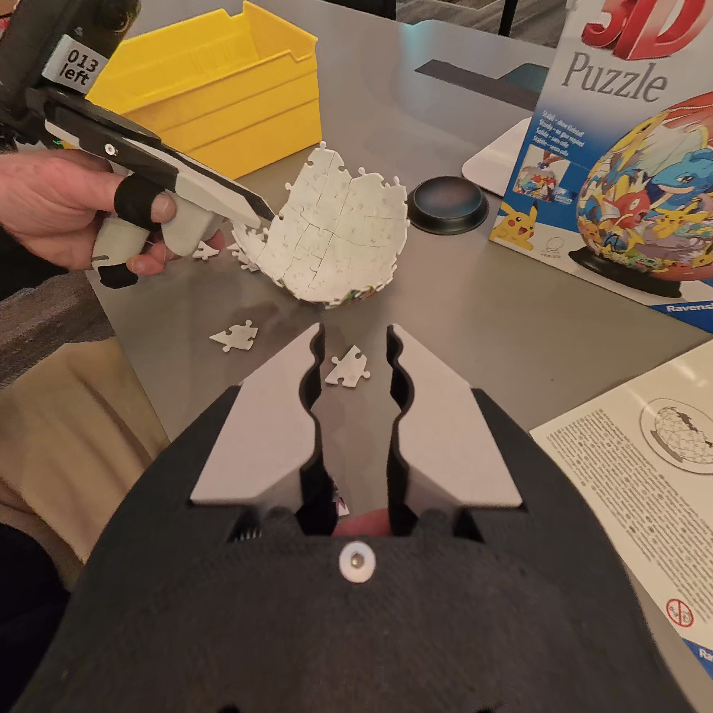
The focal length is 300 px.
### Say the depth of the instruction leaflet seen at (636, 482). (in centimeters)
Roughly 19.1 centimeters from the viewpoint.

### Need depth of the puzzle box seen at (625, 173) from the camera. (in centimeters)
The camera is 19.9 centimeters from the puzzle box seen at (625, 173).

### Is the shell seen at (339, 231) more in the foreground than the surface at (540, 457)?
No

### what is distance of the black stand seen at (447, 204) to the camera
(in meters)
Somewhere near 0.317 meters.

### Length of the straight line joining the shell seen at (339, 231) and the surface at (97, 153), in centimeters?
Estimated: 16.6 centimeters.

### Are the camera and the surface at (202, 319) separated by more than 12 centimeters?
Yes

